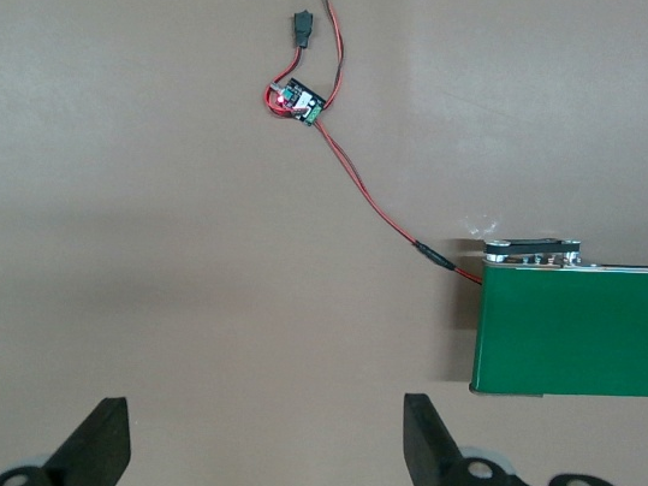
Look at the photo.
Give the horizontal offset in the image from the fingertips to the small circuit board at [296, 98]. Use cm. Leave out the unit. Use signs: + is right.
0.7

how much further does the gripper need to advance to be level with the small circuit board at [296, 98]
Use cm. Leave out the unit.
38.9

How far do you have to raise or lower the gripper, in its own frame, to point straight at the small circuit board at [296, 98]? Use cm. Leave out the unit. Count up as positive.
18.1

